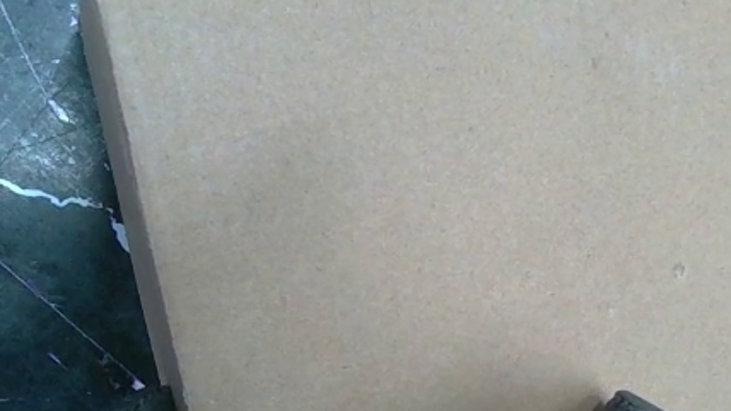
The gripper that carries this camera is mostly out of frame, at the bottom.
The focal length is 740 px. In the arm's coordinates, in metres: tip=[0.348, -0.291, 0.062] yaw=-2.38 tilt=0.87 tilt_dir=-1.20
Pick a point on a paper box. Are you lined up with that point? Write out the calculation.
Paper box: pixel (509, 154)
Going straight down, the gripper lands at: (386, 401)
Error right in the image ~ 0.014 m
Error up in the image ~ 0.048 m
Image right, in the arm's axes = (cos(yaw), sin(yaw)) = (cos(-2.38), sin(-2.38)) = (-0.724, -0.690)
Image up, in the arm's axes = (-sin(yaw), cos(yaw)) = (0.690, -0.724)
Move = error right * image right + error up * image up = 0.014 * (-0.724, -0.690) + 0.048 * (0.690, -0.724) = (0.023, -0.044) m
Target = tip + move = (0.348, -0.291) + (0.023, -0.044) = (0.371, -0.335) m
Distance to move = sqrt(0.023**2 + (-0.044)**2) = 0.050 m
Lined up (within 0.02 m)? 0.050 >= 0.02, so no
